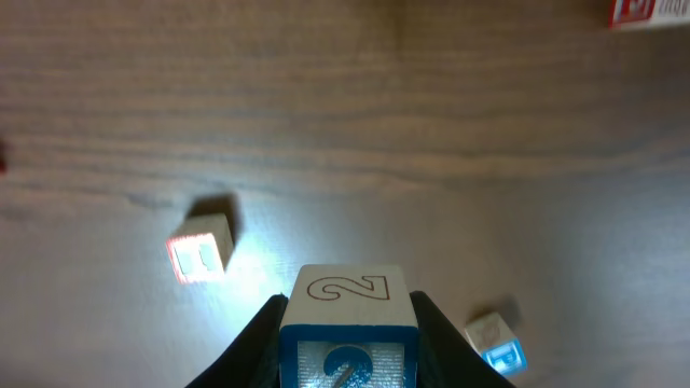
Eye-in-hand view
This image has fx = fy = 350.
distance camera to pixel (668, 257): 27.5 cm.
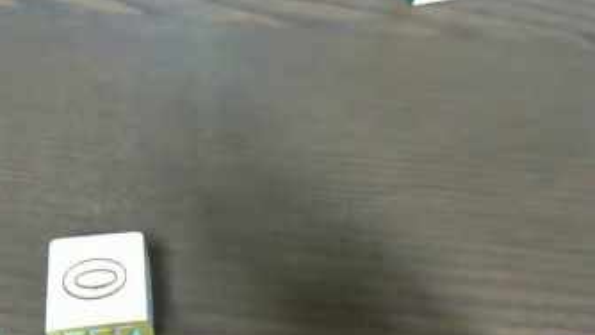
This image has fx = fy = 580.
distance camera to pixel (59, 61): 26.3 cm.
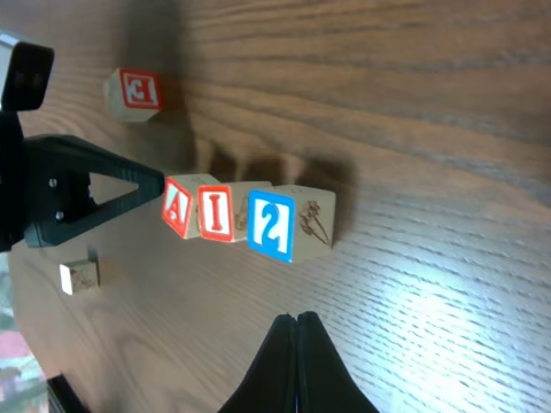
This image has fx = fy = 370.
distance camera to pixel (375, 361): 17.4 cm.
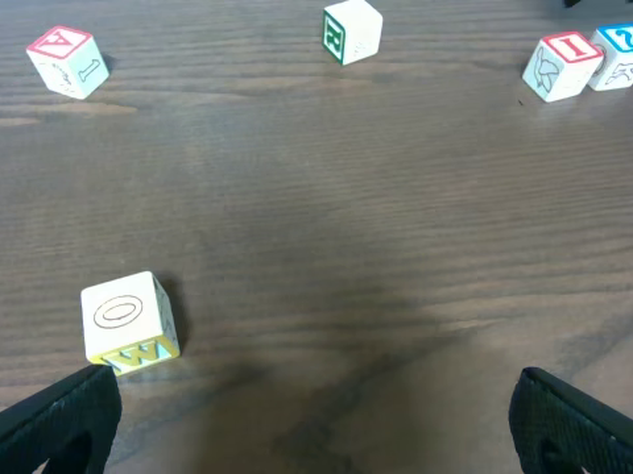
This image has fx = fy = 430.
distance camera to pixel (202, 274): 21.4 cm.
